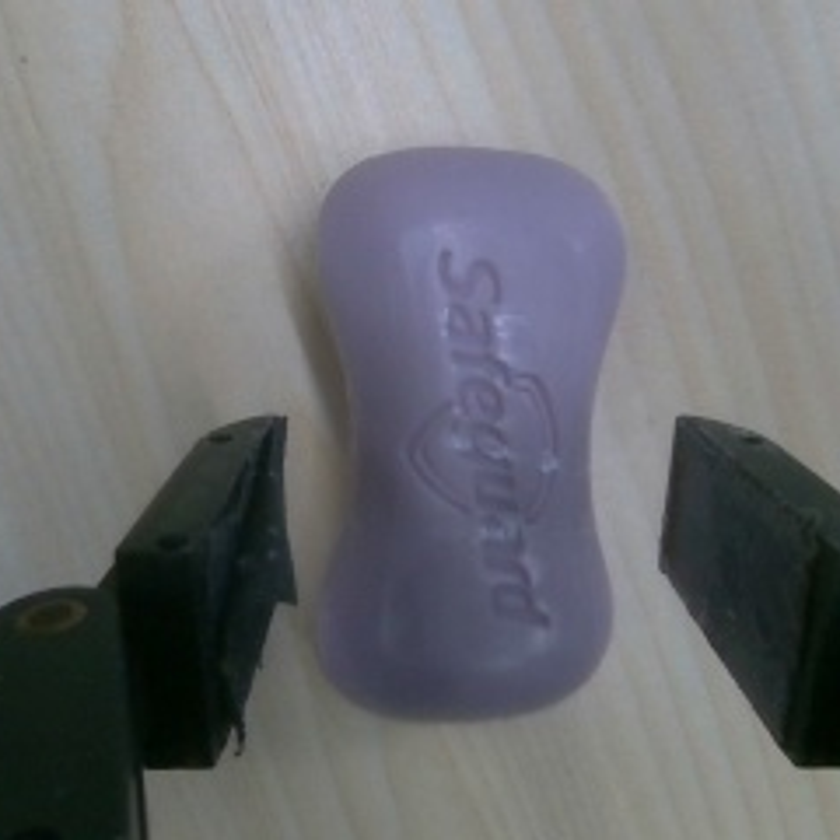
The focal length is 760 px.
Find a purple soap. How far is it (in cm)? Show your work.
Position in the image: (474, 253)
Endpoints: (470, 148), (470, 715)
Size in the image = 715 − 148 = 567 px
Physical size ≈ 8.7 cm
Distance from the camera = focal length × physical size / size in the image = 760 × 8.7 / 567 = 11.7 cm
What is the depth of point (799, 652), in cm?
7.3
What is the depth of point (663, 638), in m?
0.159
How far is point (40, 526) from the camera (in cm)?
13.3
